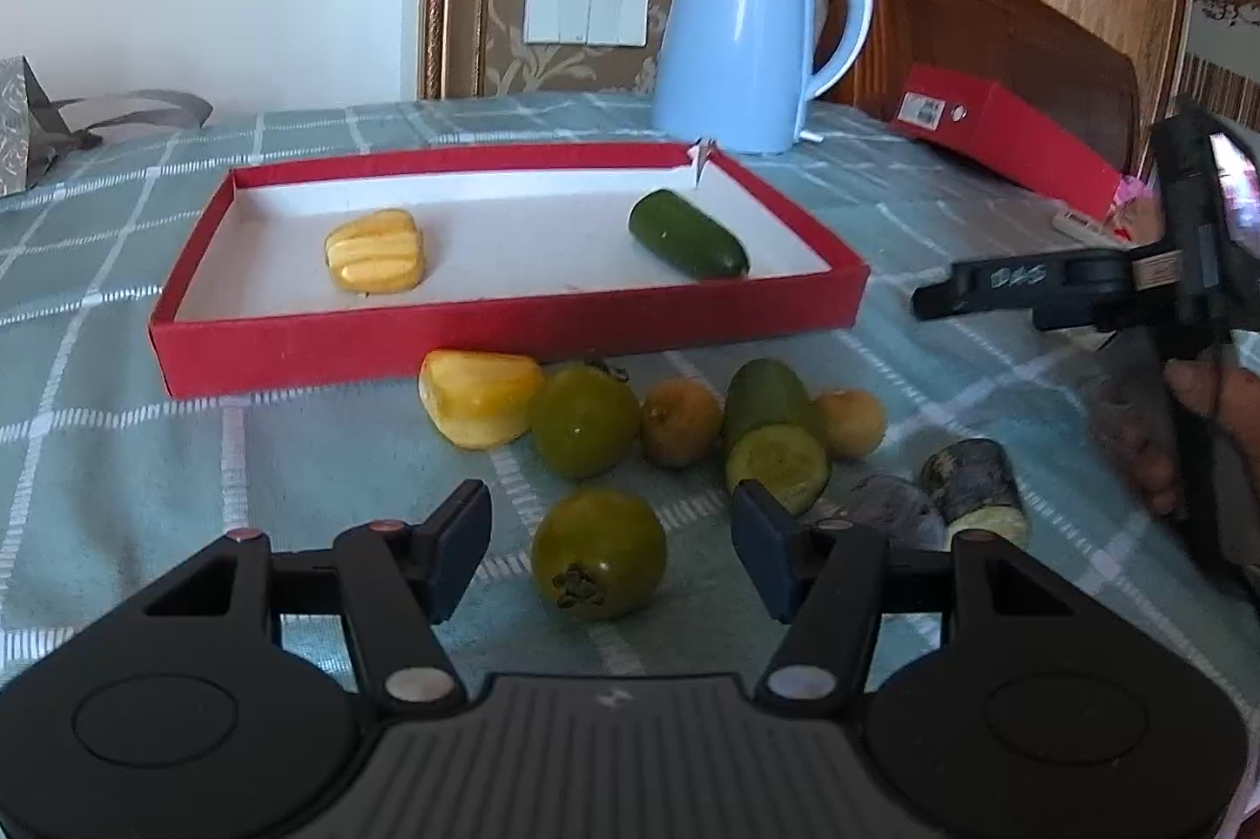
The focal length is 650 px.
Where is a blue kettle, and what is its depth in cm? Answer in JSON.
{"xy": [733, 77], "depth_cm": 56.4}
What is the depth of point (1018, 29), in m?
1.168
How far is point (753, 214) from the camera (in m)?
0.388
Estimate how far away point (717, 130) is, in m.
0.586
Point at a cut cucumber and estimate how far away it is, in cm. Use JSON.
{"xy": [786, 459], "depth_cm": 18.8}
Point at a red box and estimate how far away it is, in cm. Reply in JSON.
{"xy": [966, 113], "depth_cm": 64.8}
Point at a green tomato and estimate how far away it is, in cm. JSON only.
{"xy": [583, 416], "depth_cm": 19.7}
